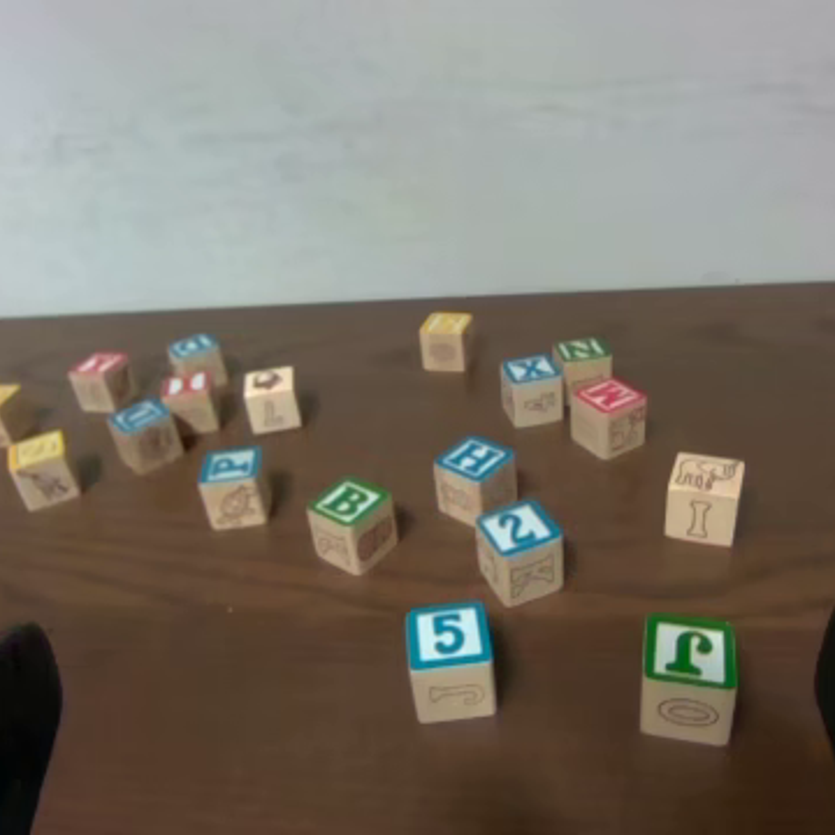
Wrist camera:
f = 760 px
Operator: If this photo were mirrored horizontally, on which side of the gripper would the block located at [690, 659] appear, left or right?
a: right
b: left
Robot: b: left
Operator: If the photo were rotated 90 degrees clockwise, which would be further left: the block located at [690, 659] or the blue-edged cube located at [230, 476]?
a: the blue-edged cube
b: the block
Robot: b: the block
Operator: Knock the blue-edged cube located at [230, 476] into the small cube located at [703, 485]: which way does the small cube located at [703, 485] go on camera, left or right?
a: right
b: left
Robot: a: right
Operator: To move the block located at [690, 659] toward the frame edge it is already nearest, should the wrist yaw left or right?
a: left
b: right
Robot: a: left
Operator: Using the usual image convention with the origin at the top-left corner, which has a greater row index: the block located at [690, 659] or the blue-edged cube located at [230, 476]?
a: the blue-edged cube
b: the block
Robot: b: the block
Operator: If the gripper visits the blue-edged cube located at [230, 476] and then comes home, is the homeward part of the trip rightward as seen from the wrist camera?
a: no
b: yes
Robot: b: yes
